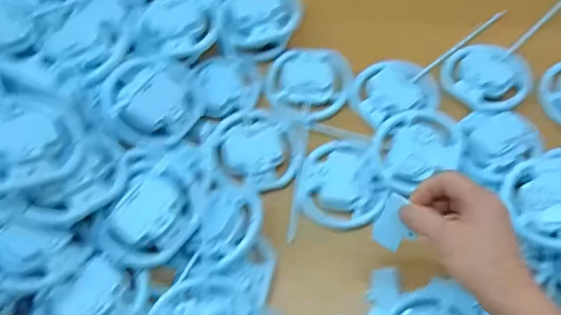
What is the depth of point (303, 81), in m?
0.63
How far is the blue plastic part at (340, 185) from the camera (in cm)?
57.4
